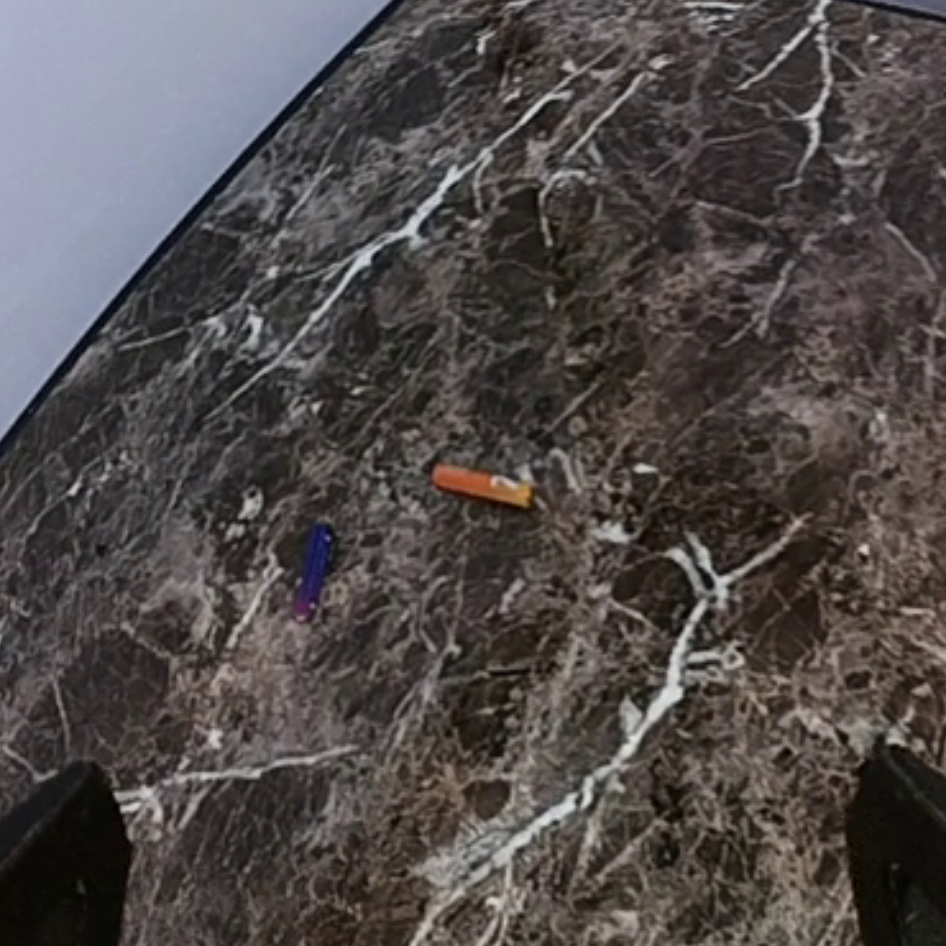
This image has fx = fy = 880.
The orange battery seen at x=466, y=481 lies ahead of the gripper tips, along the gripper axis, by 0.247m.
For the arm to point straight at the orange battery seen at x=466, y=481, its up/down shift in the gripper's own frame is 0.110m down.
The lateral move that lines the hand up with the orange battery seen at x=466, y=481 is 0.005m to the left.
